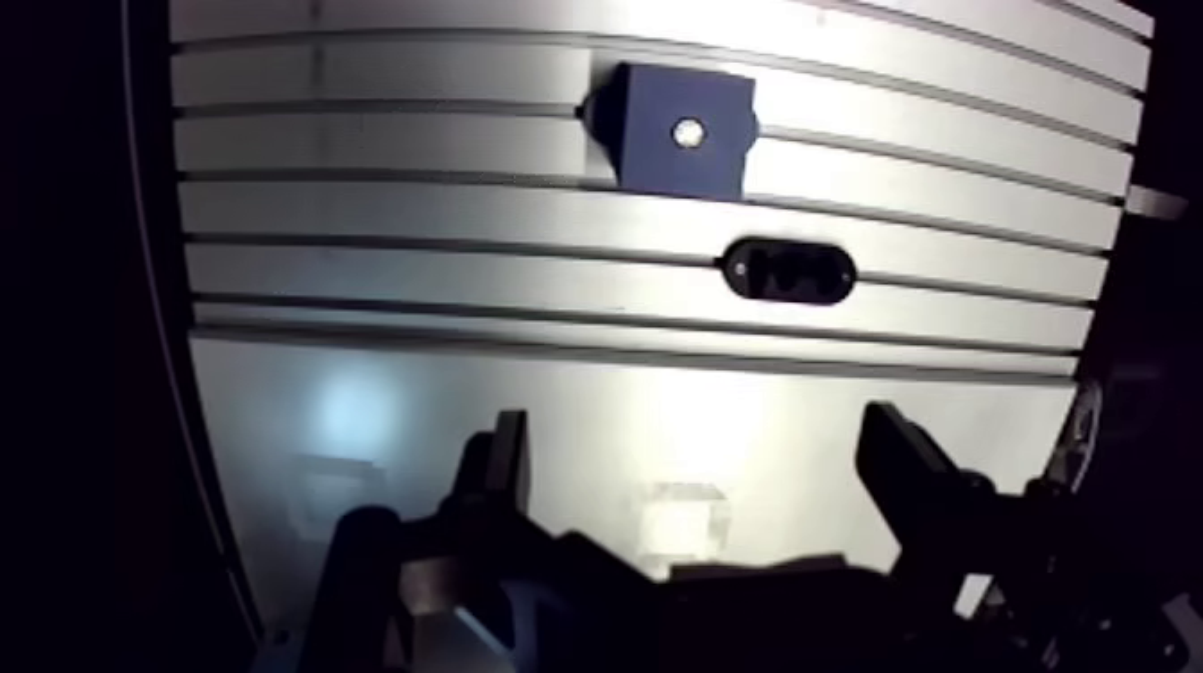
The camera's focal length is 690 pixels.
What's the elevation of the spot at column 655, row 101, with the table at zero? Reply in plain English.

Its height is 7.2 cm.

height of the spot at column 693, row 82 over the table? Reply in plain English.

Its height is 7.2 cm.

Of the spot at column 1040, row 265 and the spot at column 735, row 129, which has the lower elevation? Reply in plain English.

The spot at column 1040, row 265 is lower.

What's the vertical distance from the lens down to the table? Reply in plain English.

The camera is at 47.1 cm.

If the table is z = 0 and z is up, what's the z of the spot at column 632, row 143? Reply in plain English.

Its height is 7.2 cm.

